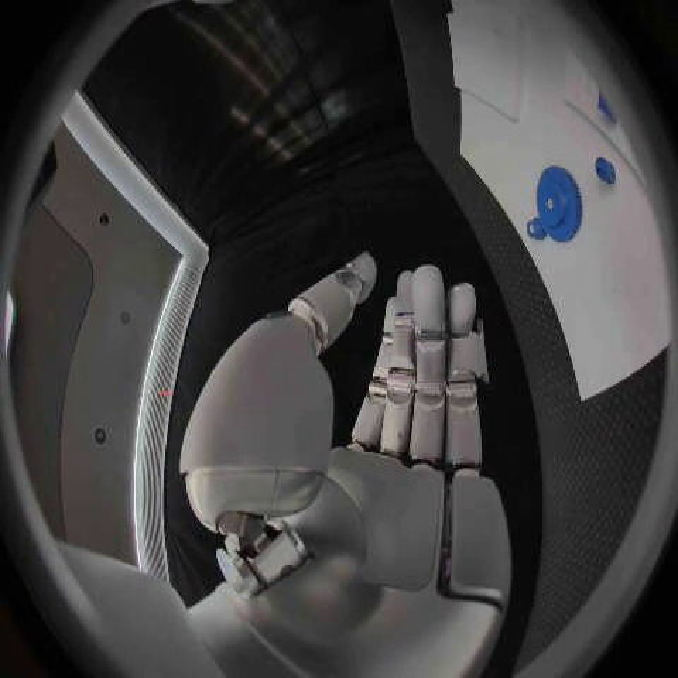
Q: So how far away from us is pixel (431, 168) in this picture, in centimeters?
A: 76.3 cm
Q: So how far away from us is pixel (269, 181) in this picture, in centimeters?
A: 111.7 cm
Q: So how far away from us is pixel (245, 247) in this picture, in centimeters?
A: 112.6 cm
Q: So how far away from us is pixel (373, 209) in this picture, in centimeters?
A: 83.3 cm
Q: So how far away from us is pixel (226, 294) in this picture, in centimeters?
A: 105.4 cm
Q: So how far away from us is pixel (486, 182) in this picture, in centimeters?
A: 21.6 cm
